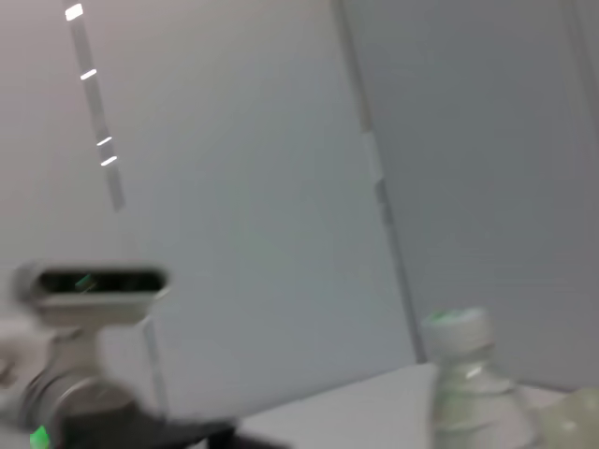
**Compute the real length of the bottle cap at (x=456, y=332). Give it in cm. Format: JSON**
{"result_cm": 3.3}

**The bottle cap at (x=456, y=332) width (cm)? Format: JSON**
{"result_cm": 2.3}

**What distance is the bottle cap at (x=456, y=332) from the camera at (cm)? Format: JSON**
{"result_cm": 29.5}

